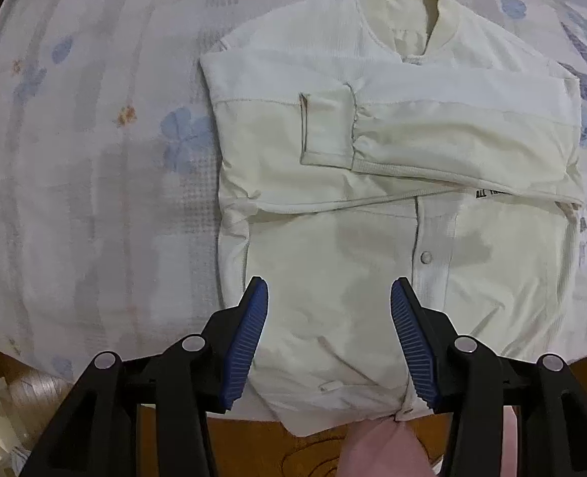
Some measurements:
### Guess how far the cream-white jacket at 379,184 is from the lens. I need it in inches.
14.2 in

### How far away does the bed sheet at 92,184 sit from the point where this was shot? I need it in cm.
41.1 cm

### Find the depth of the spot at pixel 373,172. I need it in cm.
35.9 cm

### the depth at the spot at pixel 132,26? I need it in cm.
39.5 cm

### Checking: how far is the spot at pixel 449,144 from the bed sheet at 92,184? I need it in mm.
531 mm

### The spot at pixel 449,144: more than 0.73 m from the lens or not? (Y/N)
N

